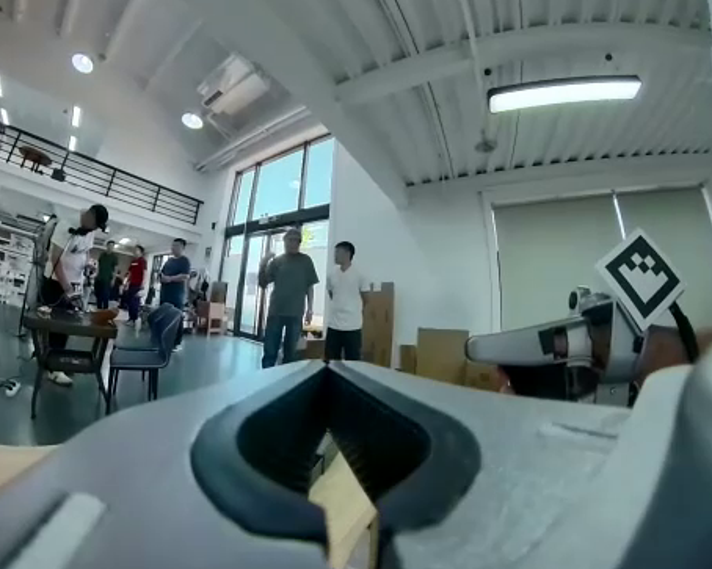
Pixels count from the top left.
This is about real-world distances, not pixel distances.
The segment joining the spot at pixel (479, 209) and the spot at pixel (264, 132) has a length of 14.6 ft.
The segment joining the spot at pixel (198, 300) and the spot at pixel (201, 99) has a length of 16.2 ft.
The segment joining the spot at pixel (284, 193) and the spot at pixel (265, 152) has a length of 3.9 ft.
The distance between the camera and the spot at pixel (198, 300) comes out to 14.8 ft.
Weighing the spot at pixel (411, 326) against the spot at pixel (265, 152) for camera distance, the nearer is the spot at pixel (411, 326).
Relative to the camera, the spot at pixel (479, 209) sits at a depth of 9.0 ft.
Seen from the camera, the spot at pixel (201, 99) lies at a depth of 12.8 ft.
